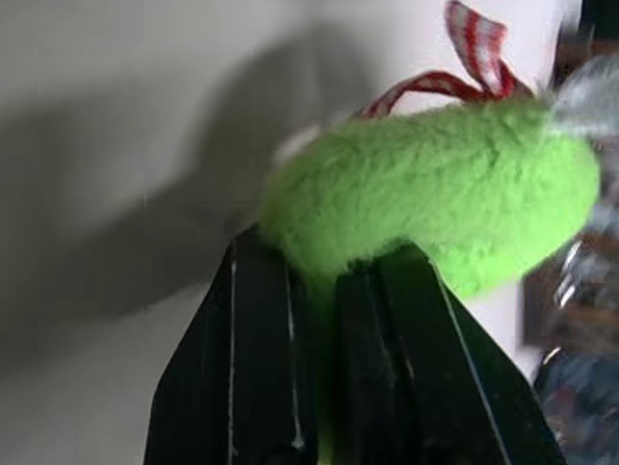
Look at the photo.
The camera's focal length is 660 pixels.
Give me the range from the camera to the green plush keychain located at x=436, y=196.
8.3 cm
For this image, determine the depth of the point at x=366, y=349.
7.0 cm
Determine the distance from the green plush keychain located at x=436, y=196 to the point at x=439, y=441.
3.1 cm
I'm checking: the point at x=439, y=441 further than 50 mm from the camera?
yes
